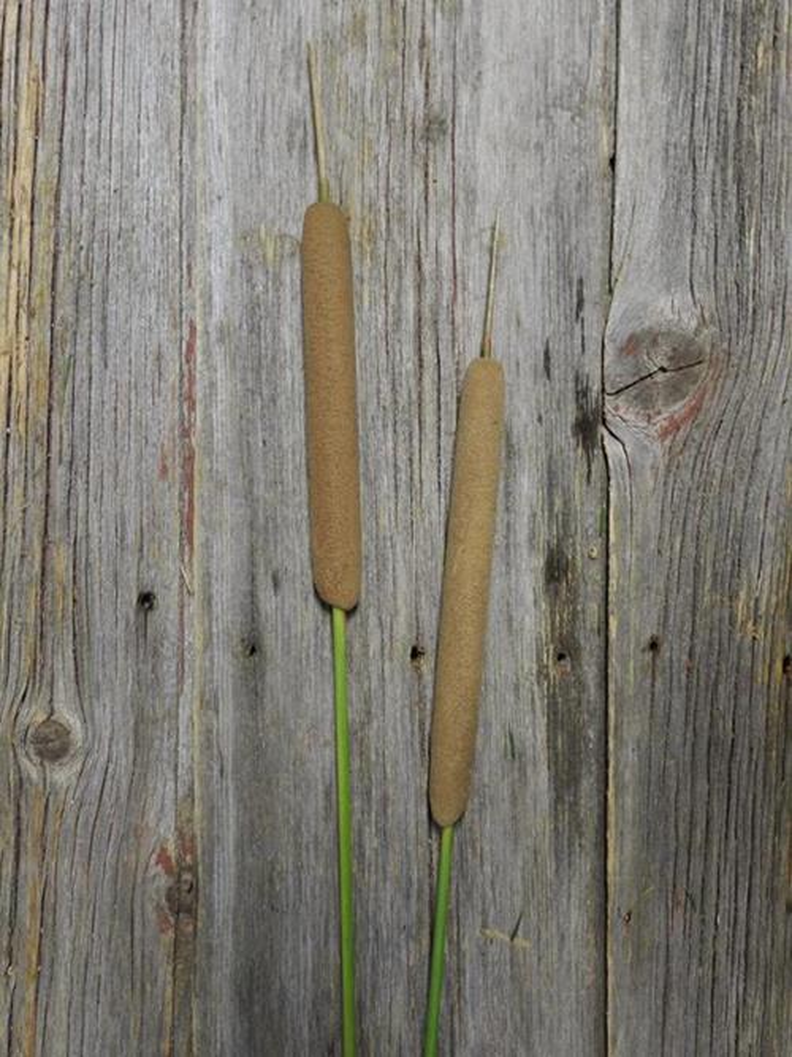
**How wide is the wood knot located at (659, 379), for grasping purposes? No need to be exact. Answer in a sentence.**
The physical width of the wood knot located at (659, 379) comes out to 4 cm.

**Not the pixel distance, the real one: how far is the slender spike above cattail head located at (317, 124) from the brown velvety seed head located at (464, 588)? No need to be exact. Answer in a sentence.**
Taking depth into account, the slender spike above cattail head located at (317, 124) and the brown velvety seed head located at (464, 588) are 19 cm apart.

**Among the slender spike above cattail head located at (317, 124) and the brown velvety seed head located at (464, 588), which one is larger lengthwise? Answer in a sentence.**
Physically, out of the brown velvety seed head located at (464, 588) and the slender spike above cattail head located at (317, 124), the larger is the brown velvety seed head.

